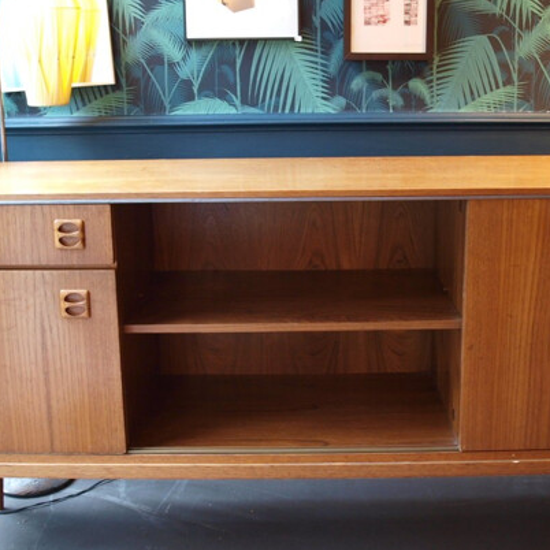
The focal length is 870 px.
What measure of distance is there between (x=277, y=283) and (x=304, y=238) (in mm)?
170

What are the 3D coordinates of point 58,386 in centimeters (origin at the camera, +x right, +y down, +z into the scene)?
(-47, 24, 193)

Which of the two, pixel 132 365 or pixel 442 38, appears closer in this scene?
pixel 132 365

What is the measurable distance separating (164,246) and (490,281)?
2.94 feet

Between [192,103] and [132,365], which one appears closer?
[132,365]

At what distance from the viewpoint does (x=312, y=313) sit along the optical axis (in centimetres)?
197

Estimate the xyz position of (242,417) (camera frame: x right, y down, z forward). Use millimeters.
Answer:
(-76, 345, 2126)

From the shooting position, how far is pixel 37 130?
2.72 metres

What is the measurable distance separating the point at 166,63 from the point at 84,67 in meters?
0.24

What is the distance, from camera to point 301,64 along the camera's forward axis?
260 cm

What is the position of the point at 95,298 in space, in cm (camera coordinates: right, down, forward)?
(-38, 5, 188)

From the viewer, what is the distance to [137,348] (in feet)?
6.80

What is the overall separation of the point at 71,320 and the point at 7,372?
0.19 m

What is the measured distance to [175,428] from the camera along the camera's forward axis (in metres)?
2.08

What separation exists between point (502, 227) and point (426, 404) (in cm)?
56

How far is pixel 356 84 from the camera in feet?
8.55

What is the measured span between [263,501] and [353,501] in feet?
0.83

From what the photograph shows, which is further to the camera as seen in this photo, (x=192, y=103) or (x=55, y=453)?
(x=192, y=103)

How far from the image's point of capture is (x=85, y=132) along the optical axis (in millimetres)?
2703

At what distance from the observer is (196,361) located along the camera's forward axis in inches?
93.9

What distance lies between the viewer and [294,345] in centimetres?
237
